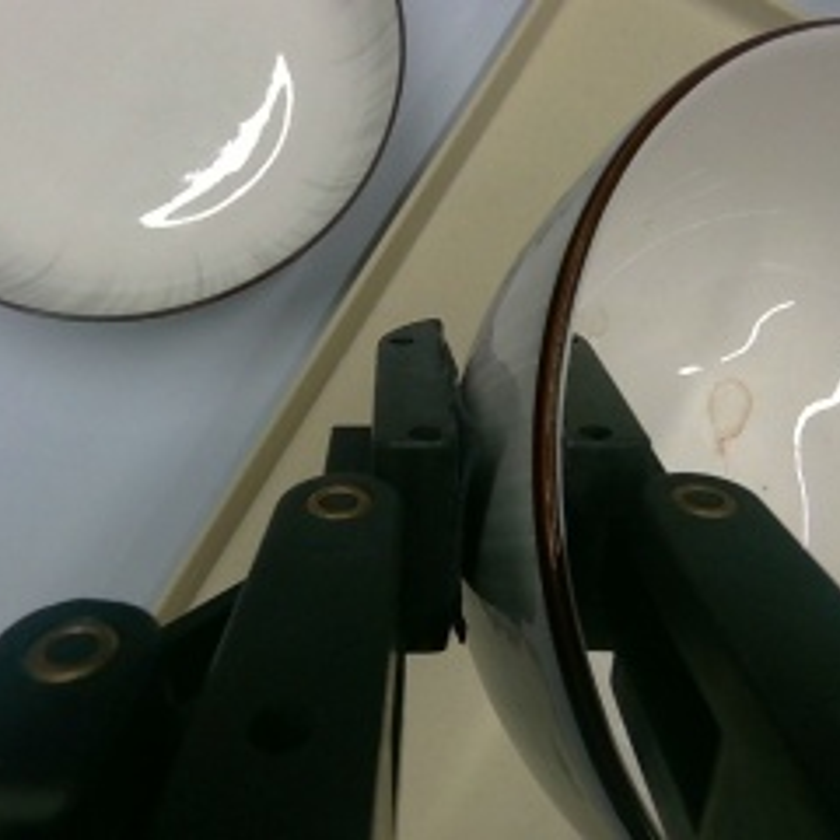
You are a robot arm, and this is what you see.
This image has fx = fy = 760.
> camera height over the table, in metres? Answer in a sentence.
It's 0.253 m up.
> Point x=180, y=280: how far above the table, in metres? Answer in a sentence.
Its height is 0.015 m.
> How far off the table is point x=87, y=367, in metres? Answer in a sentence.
Its height is 0.000 m.
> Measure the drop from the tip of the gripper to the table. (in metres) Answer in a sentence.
I'd estimate 0.148 m.
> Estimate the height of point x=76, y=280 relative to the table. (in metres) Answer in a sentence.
It's 0.015 m up.
